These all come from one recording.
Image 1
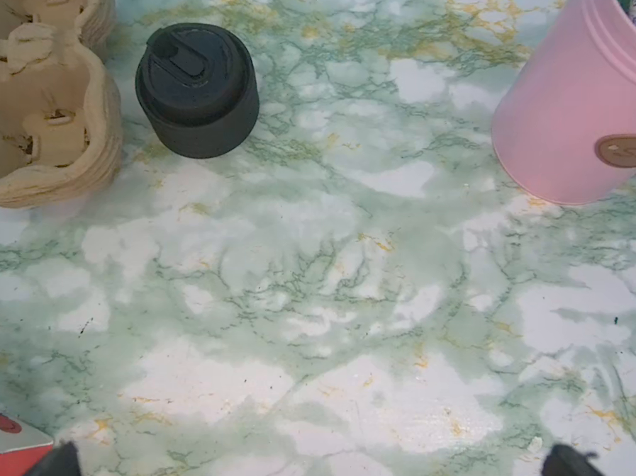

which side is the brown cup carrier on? left
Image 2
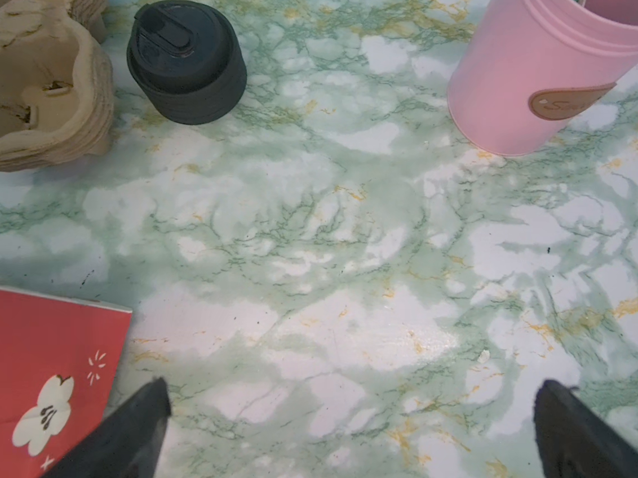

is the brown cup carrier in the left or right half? left
